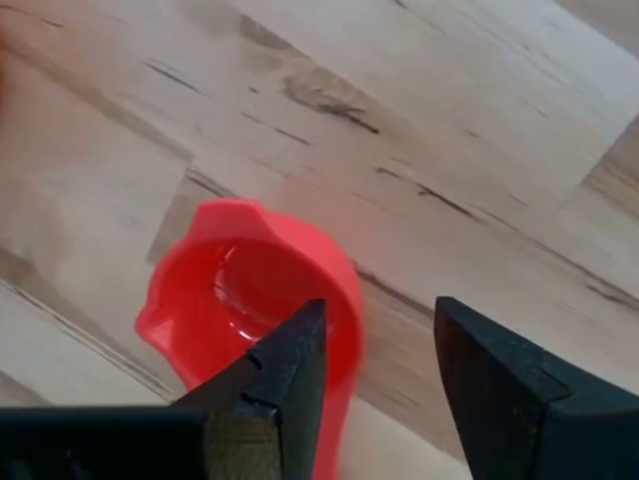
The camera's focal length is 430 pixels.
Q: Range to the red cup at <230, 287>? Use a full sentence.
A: Looking through the camera, the red cup at <230, 287> is about 5.6 inches away.
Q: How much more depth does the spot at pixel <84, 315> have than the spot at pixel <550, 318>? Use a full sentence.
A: With the spot at pixel <550, 318> set to zero depth, the spot at pixel <84, 315> sits at 1.6 inches.
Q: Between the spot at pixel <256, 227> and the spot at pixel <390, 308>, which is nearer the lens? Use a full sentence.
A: When the spot at pixel <390, 308> and the spot at pixel <256, 227> are compared by distance to the camera, the closer is the spot at pixel <256, 227>.
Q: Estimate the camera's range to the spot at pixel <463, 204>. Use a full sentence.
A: The camera is separated from the spot at pixel <463, 204> by 5.0 inches.
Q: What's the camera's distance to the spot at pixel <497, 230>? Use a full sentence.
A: Measured from the camera, the spot at pixel <497, 230> is 5.0 inches away.
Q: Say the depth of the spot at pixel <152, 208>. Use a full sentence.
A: Along the camera's viewing axis, the spot at pixel <152, 208> is 5.9 inches out.
